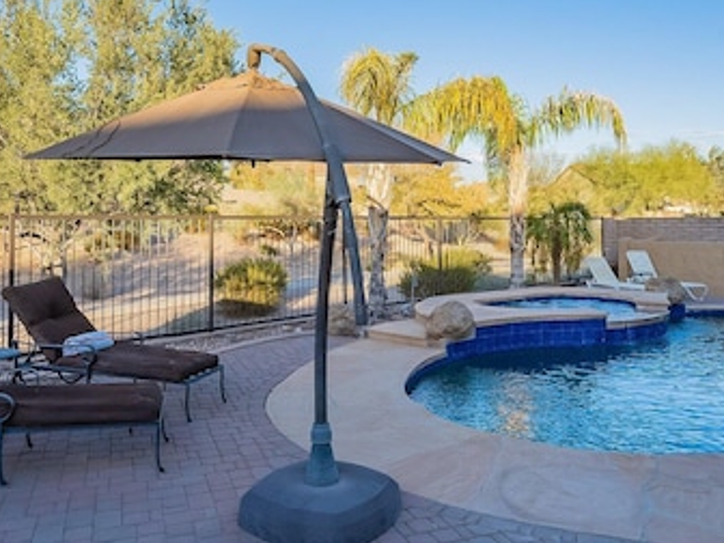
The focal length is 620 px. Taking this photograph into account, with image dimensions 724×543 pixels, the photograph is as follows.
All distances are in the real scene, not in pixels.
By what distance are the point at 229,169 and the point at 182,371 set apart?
11842 millimetres

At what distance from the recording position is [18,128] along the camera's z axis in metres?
12.1

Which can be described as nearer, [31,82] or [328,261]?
[328,261]

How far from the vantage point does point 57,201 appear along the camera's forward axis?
1219 centimetres

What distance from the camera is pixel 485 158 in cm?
1244

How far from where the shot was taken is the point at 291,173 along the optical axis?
28.4 meters

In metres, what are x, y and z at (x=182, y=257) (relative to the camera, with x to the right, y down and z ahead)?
(-6.57, -0.54, 22.41)

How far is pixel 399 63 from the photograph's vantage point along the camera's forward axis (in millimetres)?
10096

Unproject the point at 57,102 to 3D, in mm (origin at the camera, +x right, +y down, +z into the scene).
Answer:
(-6138, -3416, 12199)

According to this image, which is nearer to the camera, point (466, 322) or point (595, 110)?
point (466, 322)

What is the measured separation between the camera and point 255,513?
9.34 feet

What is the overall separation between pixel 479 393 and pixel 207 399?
2621mm

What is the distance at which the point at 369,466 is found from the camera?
3.61 m

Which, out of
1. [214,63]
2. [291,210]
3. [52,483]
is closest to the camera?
[52,483]

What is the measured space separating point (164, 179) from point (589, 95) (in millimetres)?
8882

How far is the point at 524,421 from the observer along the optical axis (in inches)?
205

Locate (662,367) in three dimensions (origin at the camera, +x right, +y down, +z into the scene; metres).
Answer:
(3.42, 1.08, 7.11)

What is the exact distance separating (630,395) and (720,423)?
875mm

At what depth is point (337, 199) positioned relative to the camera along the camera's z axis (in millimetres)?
2644

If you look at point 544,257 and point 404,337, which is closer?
point 404,337

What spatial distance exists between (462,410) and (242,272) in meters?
5.95

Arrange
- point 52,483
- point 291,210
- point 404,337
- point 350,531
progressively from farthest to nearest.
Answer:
point 291,210
point 404,337
point 52,483
point 350,531

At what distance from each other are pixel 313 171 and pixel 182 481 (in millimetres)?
22319
